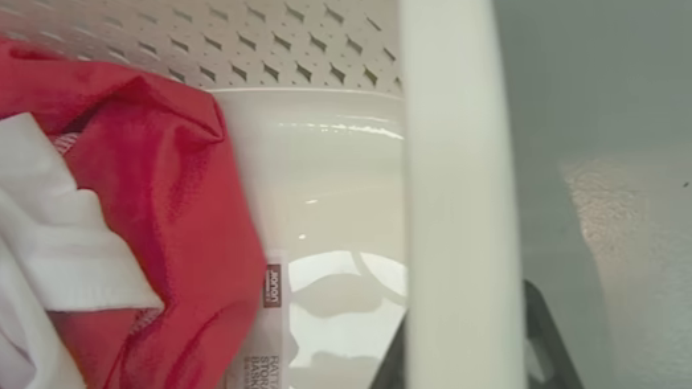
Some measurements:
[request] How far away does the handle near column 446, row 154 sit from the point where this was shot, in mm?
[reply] Around 64 millimeters
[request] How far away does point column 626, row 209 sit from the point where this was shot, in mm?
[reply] Around 202 millimeters
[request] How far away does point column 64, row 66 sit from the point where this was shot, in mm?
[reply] Around 229 millimeters
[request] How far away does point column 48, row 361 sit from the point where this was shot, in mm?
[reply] Around 191 millimeters
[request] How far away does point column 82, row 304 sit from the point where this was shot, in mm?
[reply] Around 198 millimeters
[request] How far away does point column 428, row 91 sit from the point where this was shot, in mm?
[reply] Around 68 millimeters
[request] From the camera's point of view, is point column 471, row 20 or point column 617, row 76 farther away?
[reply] Point column 617, row 76
